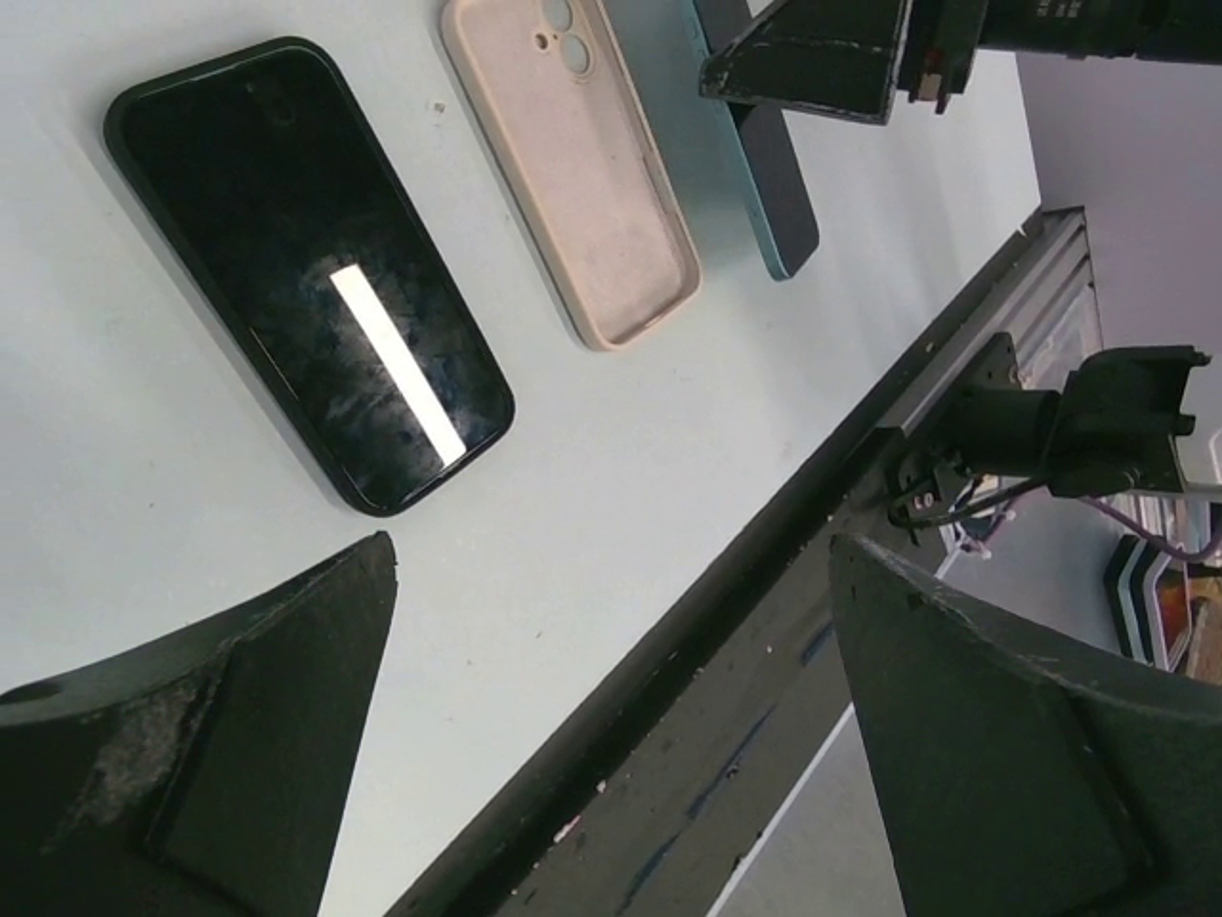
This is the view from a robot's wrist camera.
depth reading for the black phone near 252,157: 23 centimeters.
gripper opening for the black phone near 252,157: 8 centimeters.
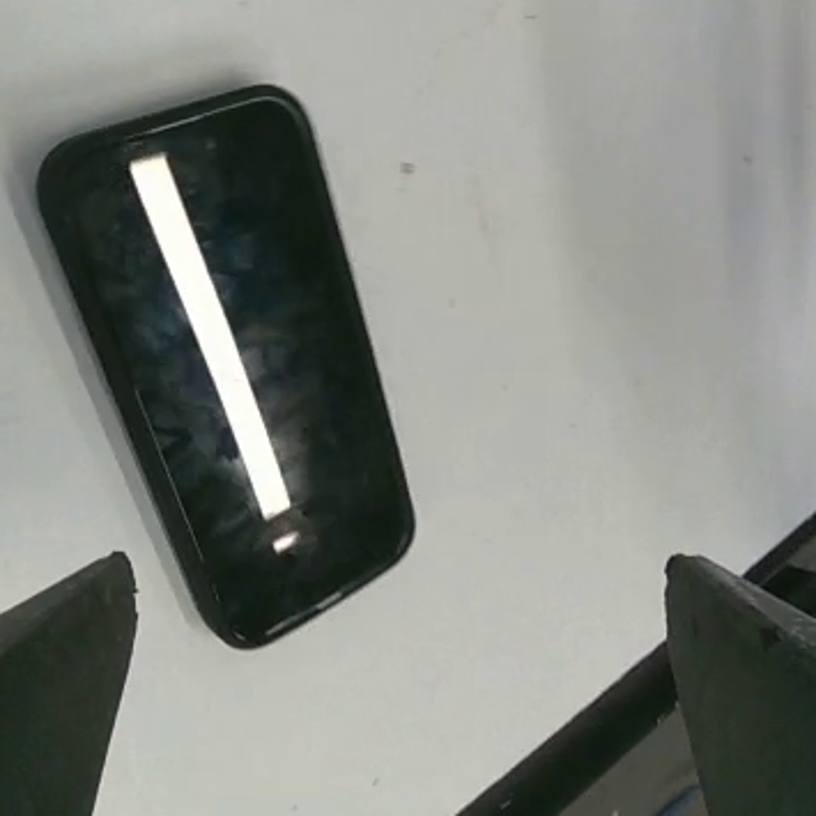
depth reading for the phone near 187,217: 23 centimeters.
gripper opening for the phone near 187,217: 8 centimeters.
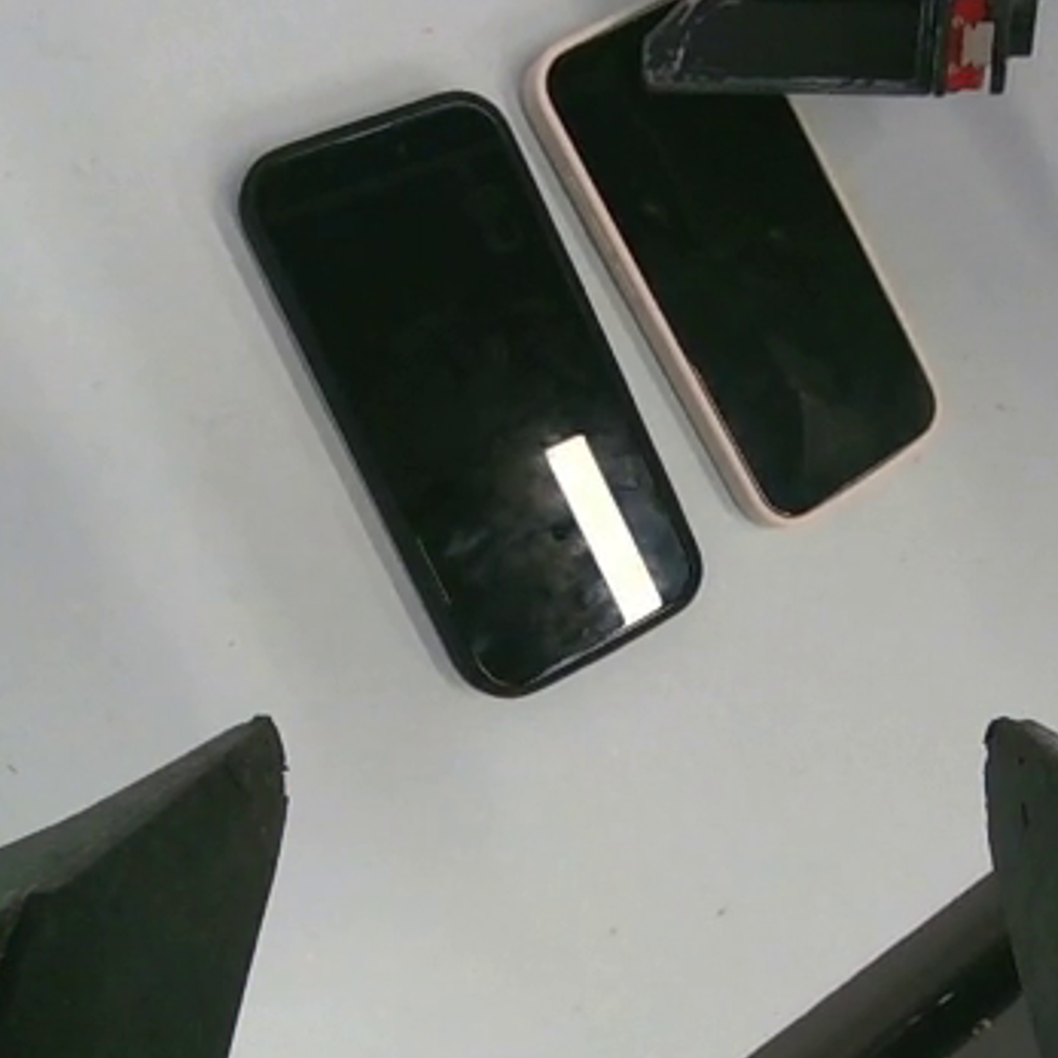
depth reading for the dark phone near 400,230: 30 centimeters.
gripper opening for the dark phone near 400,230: 8 centimeters.
